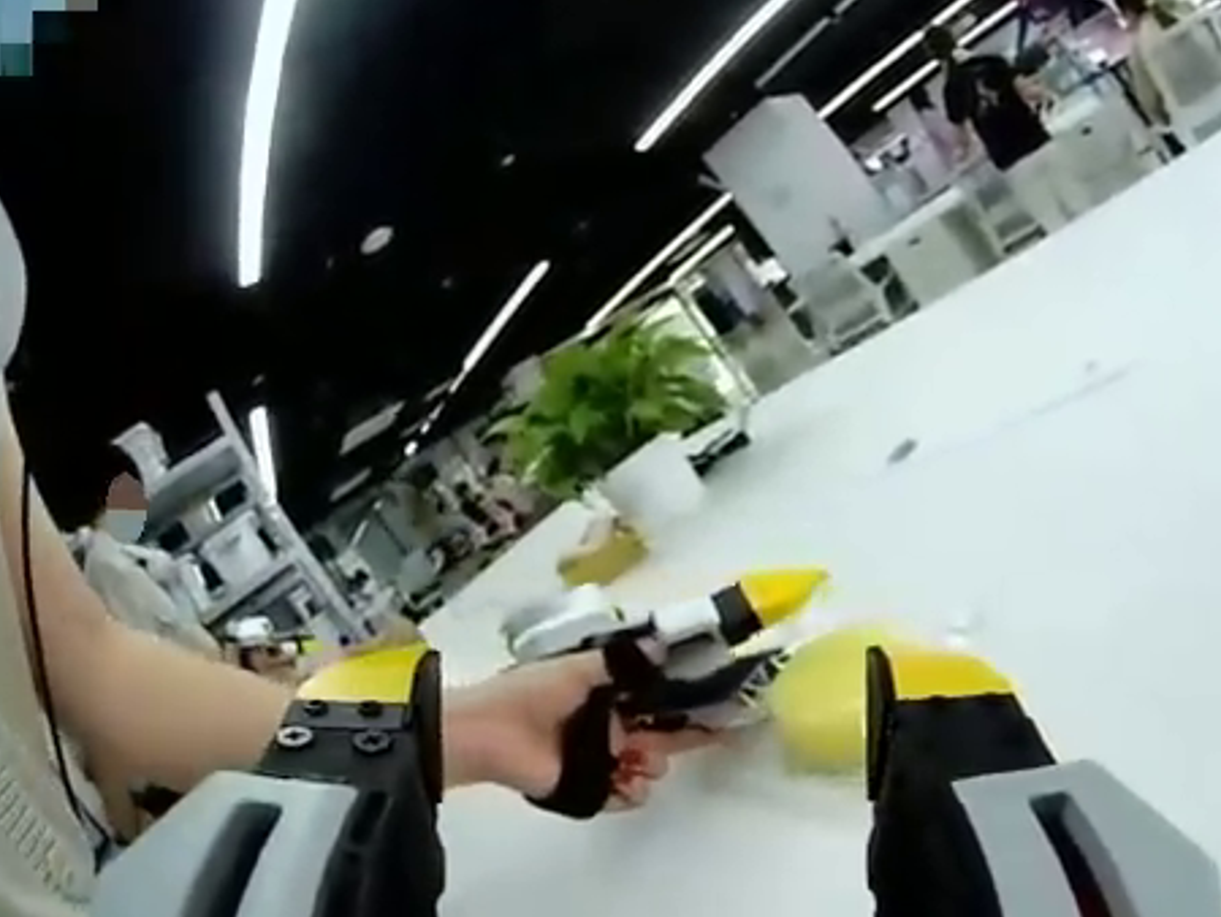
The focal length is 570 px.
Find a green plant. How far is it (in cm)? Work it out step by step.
Pixel: (628, 386)
Edge pixels: (506, 455), (704, 348)
Apparent size = sqrt((704 - 506)^2 + (455 - 348)^2) = 225 px
True size: about 36.3 cm
Distance = focal length * true size / apparent size = 570 * 36.3 / 225 = 92.0 cm
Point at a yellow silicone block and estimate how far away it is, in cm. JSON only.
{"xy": [820, 690], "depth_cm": 25.4}
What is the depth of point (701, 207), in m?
5.327
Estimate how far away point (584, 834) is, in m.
0.298
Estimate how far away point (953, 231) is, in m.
2.730
